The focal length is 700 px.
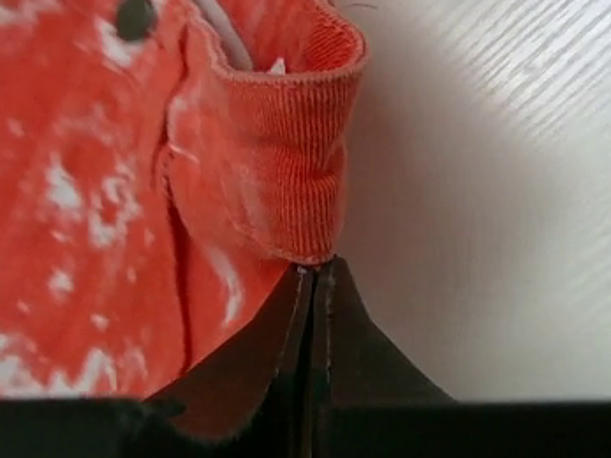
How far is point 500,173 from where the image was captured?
0.210 meters

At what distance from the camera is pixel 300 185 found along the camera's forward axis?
0.155 meters

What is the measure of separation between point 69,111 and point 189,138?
3.03 inches

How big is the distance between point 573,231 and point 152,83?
0.157 m

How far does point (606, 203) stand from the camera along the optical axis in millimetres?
195

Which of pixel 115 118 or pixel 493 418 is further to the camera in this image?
pixel 115 118

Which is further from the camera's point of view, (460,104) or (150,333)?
(150,333)

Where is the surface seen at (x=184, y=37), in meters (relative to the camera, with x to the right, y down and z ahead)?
(-0.044, -0.069, 0.251)

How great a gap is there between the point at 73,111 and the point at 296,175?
0.163 metres

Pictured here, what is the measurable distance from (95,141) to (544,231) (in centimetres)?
17.4

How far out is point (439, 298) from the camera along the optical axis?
219mm

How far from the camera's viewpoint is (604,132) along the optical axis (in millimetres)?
195

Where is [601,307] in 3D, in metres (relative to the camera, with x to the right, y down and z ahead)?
(0.085, 0.022, 0.196)

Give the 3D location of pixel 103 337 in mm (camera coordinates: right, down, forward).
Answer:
(-75, 40, 265)

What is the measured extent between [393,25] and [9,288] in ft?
0.626

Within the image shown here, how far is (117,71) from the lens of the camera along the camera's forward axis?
10.71 inches

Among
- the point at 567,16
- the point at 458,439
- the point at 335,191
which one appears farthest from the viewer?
the point at 567,16

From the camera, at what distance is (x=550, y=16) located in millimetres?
202

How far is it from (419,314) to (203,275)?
0.241 feet

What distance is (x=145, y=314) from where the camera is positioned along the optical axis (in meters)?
0.253

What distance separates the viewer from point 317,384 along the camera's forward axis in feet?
0.283

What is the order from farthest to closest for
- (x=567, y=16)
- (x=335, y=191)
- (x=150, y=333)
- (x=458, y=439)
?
(x=150, y=333), (x=567, y=16), (x=335, y=191), (x=458, y=439)
